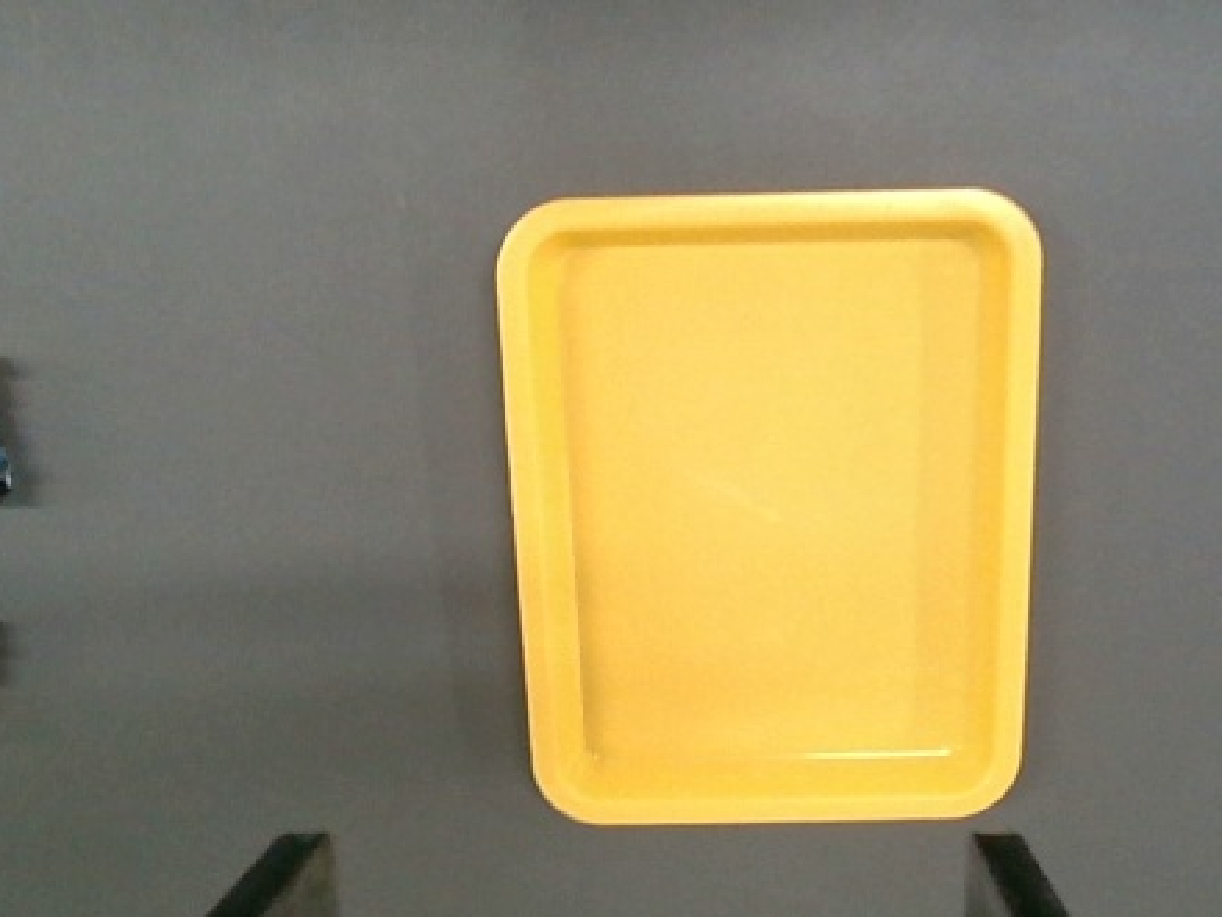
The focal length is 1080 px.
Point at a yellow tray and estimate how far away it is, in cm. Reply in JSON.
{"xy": [770, 393], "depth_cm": 56.2}
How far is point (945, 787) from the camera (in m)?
0.59
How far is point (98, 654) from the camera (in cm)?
61.0
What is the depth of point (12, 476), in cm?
58.7
